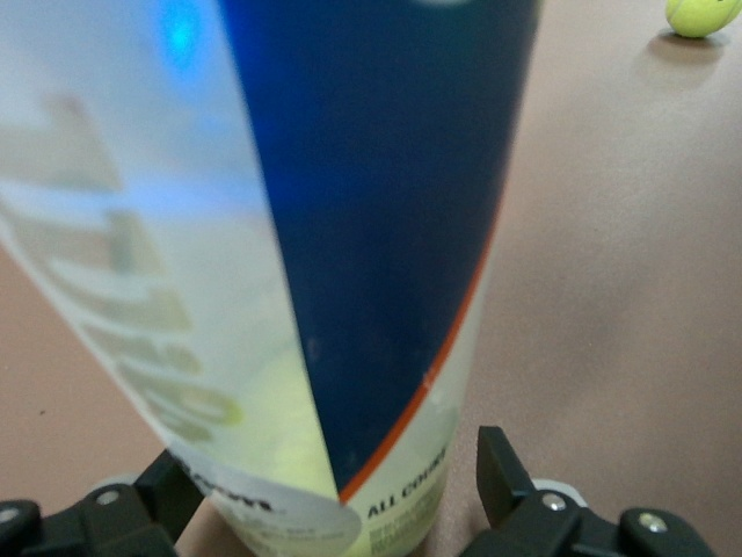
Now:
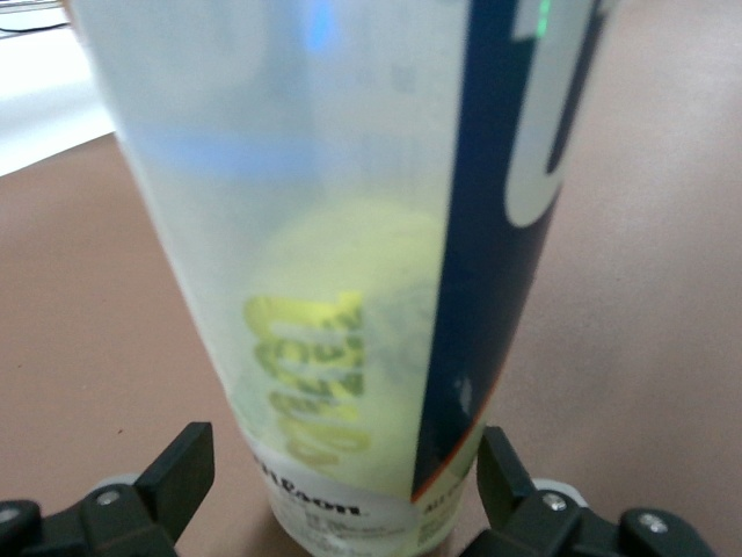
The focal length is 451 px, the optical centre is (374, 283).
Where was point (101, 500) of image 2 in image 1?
on the gripper
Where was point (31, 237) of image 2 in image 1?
out of view
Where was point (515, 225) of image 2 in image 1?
moved
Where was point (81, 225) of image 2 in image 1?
hidden
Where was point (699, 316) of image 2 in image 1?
[683, 263]
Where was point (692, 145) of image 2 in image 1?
[675, 93]
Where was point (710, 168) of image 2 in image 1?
[693, 115]
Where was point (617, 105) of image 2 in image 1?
[596, 58]
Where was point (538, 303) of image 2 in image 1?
[508, 258]
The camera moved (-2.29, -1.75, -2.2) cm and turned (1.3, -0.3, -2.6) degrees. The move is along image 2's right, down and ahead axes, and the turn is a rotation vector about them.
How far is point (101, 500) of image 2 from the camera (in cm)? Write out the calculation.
Same point in image 1: it moves with the camera, so can't triangulate
Depth by eye ~ 10.2 cm
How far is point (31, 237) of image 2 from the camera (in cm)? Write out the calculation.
Same point in image 1: out of view, so can't triangulate
Depth by eye ~ 32.1 cm
